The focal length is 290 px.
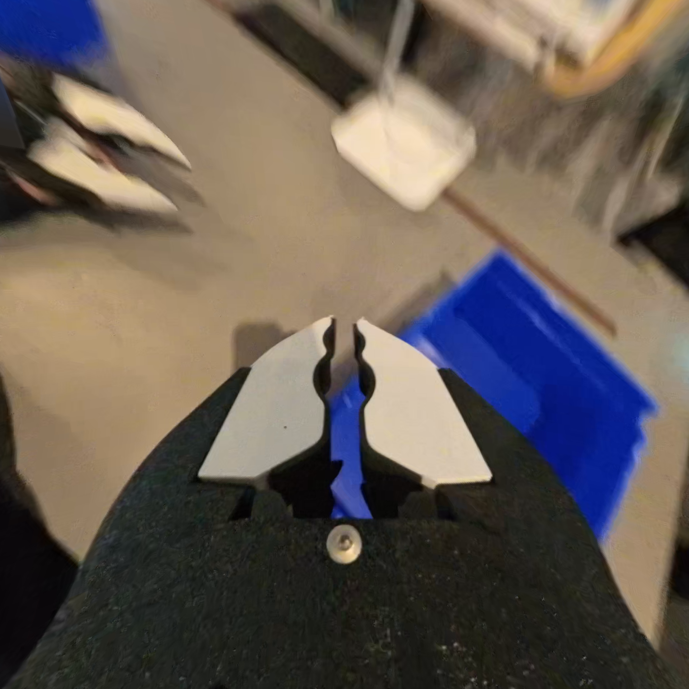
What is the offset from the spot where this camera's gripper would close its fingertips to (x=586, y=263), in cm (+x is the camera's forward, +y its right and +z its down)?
(32.9, 39.5, -12.3)

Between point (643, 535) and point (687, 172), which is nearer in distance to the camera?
point (643, 535)

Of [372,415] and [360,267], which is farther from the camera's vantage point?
[360,267]

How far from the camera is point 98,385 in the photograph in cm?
27.1

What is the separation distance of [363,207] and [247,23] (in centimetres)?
37.6

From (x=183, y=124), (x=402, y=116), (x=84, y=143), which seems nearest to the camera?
(x=84, y=143)

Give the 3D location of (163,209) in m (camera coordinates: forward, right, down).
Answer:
(0.267, -0.167, -0.125)

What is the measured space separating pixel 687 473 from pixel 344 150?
644 millimetres

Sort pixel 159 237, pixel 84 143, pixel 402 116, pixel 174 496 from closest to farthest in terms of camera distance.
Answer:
1. pixel 174 496
2. pixel 84 143
3. pixel 159 237
4. pixel 402 116

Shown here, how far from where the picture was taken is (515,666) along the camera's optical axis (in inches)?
1.45

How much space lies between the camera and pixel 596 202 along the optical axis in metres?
1.652

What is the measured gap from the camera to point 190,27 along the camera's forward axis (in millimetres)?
435

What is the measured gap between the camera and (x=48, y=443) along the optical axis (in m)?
0.249

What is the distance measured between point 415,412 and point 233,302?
293 millimetres

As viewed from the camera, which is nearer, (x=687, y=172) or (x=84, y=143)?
(x=84, y=143)

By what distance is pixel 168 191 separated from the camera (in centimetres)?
34.8

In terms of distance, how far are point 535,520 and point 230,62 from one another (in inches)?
24.65

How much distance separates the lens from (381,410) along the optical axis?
79 millimetres

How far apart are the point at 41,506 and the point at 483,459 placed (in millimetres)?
342

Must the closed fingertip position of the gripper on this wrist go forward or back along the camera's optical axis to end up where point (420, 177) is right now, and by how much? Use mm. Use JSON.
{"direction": "forward", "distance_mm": 300}

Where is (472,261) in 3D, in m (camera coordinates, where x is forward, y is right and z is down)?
(0.420, 0.186, -0.121)

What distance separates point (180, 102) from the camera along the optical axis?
1.283ft

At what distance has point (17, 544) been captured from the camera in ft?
0.731

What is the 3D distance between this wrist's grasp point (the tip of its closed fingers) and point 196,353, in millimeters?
220

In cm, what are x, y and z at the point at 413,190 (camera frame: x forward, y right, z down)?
(43.1, 10.3, -22.9)

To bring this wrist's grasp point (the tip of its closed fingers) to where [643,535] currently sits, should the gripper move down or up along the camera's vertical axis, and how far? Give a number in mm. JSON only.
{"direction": "down", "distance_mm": 236}

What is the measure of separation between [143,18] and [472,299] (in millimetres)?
617
